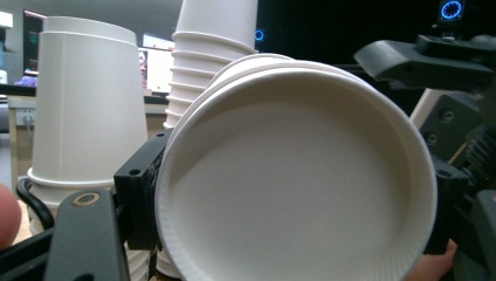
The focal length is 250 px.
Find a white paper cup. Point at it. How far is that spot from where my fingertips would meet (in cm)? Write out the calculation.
Where the fingertips would meet: at (271, 155), depth ~ 11.2 cm
White paper cup: at (221, 18), depth ~ 23.1 cm
Forward = object depth - fingertip depth = 23.1 - 11.2 = 11.9 cm
Right of the fingertips ~ -3.4 cm
Down from the fingertips ~ -11.8 cm
Total distance = sqrt(forward**2 + right**2 + down**2) = sqrt(11.9**2 + (-3.4)**2 + (-11.8)**2) = 17.1 cm
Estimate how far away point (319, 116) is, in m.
0.07
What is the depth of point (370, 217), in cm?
7.4
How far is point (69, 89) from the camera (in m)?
0.17
